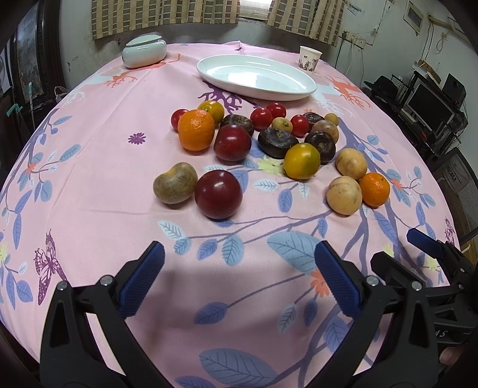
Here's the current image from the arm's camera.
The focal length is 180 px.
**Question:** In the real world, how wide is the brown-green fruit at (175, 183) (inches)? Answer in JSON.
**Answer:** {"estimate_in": 1.5}

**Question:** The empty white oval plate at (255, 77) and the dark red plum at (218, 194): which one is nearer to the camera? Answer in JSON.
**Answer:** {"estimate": "dark red plum"}

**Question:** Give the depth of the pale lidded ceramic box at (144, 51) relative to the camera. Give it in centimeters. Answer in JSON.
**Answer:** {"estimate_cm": 33.6}

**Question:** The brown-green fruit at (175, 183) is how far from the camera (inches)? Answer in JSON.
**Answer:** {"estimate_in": 5.4}

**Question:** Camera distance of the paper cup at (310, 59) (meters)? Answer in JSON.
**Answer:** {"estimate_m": 0.415}

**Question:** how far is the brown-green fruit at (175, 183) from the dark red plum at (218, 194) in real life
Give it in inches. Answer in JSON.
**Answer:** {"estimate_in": 1.4}

